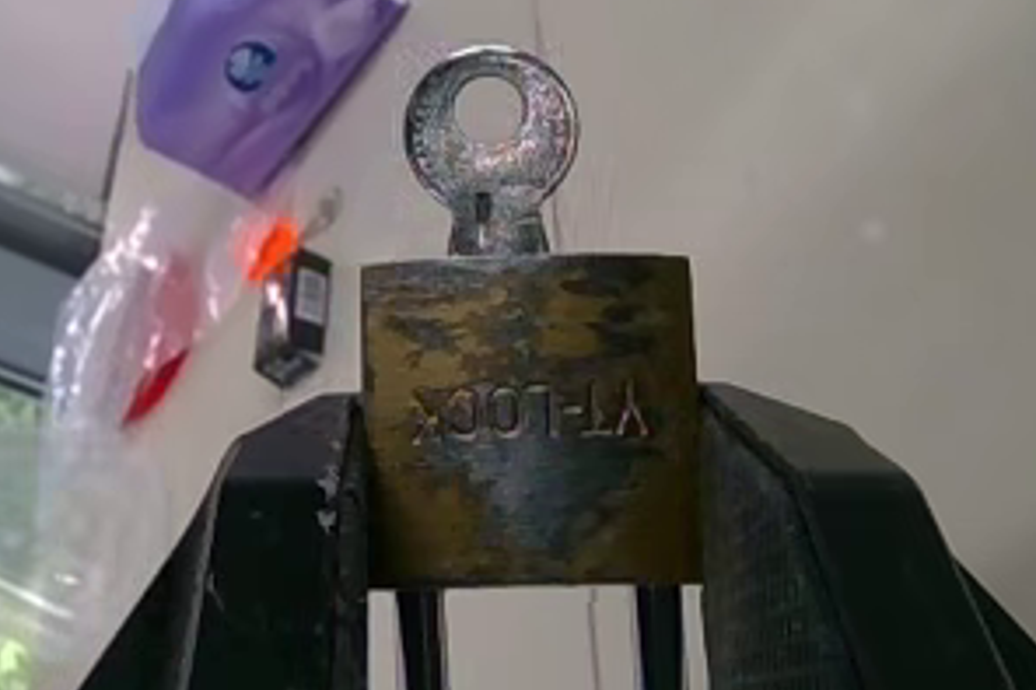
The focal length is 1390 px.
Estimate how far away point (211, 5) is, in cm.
51.4
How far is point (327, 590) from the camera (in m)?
0.072
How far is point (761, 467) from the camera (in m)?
0.081
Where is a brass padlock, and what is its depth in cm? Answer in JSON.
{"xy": [530, 376], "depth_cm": 9.6}
